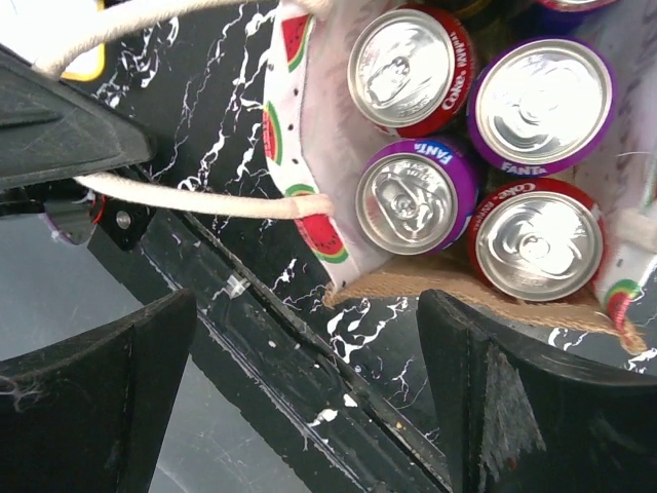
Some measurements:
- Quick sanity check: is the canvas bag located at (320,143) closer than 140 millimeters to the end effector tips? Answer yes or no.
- yes
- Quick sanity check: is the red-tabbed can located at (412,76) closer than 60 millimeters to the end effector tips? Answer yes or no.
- no
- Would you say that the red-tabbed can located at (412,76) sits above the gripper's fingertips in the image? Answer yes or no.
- yes
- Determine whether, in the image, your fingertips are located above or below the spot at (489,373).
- above
